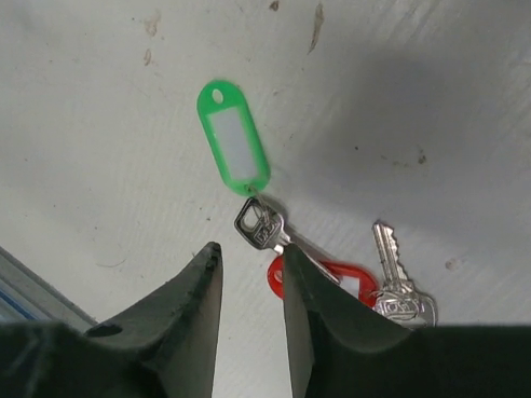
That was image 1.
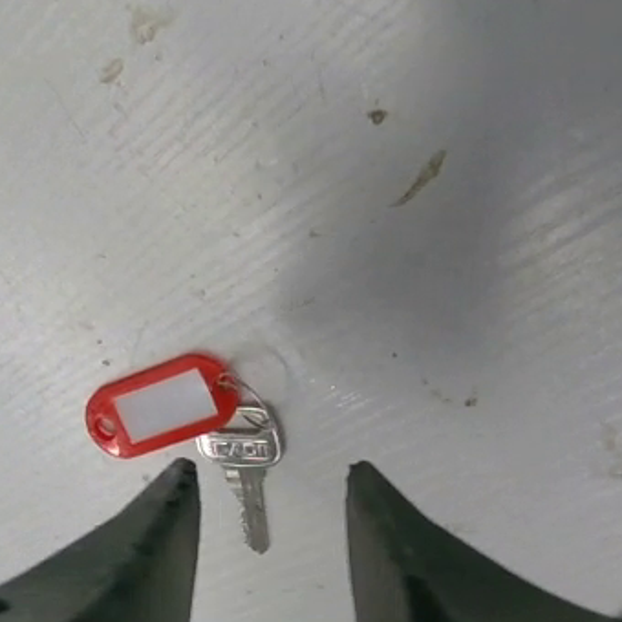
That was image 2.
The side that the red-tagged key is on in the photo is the left.
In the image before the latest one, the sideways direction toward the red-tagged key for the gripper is right.
